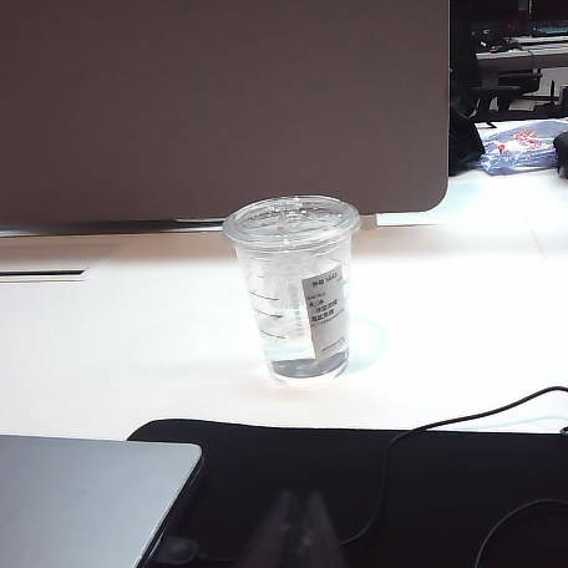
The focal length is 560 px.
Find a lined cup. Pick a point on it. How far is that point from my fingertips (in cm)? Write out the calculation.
Where the fingertips would meet: at (302, 517), depth: about 9.6 cm
Lined cup: at (295, 290), depth: about 38.4 cm
Forward = object depth - fingertip depth = 38.4 - 9.6 = 28.8 cm
Right of the fingertips: about -3.2 cm
Down from the fingertips: about -4.1 cm
Total distance = sqrt(forward^2 + right^2 + down^2) = sqrt(28.8^2 + (-3.2)^2 + (-4.1)^2) = 29.3 cm
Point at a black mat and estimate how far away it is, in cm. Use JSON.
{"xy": [473, 511], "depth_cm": 30.0}
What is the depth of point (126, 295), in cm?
59.5
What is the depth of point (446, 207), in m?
0.807
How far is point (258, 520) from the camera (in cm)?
30.2
